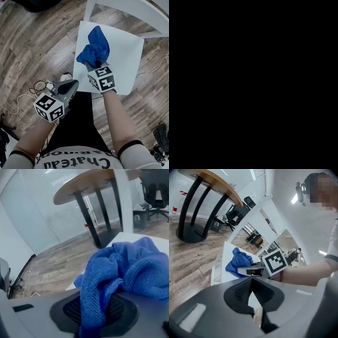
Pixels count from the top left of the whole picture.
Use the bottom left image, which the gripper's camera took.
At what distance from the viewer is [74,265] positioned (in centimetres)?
90.3

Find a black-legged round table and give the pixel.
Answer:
[87, 185]

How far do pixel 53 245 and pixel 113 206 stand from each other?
1.818 meters

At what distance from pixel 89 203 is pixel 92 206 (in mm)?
112

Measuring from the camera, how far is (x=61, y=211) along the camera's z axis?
132.5 cm

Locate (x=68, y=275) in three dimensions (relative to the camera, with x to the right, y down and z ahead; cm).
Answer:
(-20.3, 26.4, 82.0)

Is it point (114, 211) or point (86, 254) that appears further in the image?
point (114, 211)

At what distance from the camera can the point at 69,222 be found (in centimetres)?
146.6

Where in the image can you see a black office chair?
(157, 187)

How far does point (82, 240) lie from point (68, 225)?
53.4 cm

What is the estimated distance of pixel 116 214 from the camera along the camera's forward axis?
4.190 feet

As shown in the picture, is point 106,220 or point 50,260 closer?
point 106,220

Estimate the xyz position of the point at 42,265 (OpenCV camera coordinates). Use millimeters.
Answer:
(-878, 253, 1353)

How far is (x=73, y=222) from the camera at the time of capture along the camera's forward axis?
58.07 inches

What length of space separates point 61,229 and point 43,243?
0.722 meters

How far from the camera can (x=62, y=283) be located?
0.764 metres

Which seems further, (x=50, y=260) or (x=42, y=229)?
(x=42, y=229)

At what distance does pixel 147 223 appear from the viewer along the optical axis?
812 millimetres

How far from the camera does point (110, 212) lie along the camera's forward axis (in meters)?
1.276
